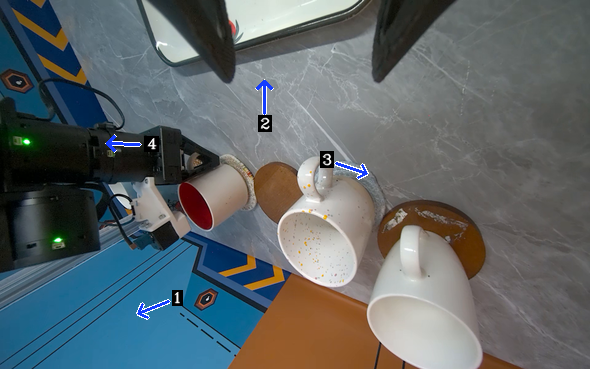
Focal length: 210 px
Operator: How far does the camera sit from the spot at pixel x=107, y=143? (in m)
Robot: 0.224
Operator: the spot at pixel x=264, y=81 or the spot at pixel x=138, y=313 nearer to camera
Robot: spot at pixel x=264, y=81
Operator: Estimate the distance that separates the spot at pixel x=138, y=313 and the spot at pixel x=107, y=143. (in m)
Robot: 0.378
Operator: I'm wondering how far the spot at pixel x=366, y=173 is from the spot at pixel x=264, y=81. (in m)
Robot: 0.173
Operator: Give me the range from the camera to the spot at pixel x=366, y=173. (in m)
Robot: 0.249
